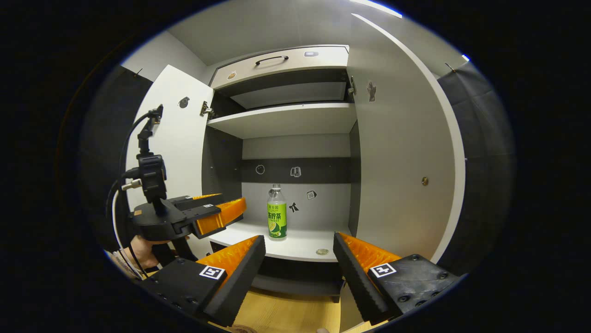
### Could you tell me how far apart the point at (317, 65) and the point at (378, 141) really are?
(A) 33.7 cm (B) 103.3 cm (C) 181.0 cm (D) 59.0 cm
A

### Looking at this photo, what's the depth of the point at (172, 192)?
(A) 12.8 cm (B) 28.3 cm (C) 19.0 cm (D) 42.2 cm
B

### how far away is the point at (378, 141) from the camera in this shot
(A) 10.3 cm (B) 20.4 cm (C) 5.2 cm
B

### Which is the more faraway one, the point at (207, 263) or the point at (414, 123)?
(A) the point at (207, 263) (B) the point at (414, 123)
B

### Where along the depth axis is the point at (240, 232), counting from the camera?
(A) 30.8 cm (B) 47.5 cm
B

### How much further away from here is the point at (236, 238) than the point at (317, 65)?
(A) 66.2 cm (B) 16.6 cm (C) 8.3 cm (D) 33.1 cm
C

